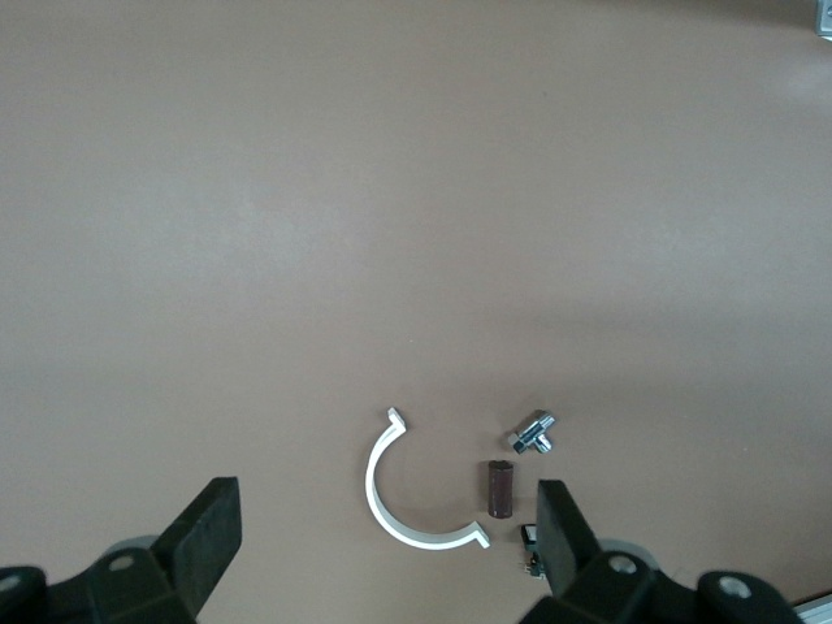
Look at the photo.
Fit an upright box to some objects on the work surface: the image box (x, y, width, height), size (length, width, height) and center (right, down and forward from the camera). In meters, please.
1. dark brown cylinder: [488, 460, 26, 59]; [0.065, 0.027, 0.025]; [0.100, 0.209, 0.596] m
2. silver metal pipe fitting: [507, 410, 49, 44]; [0.059, 0.041, 0.018]; [0.142, 0.146, 0.594] m

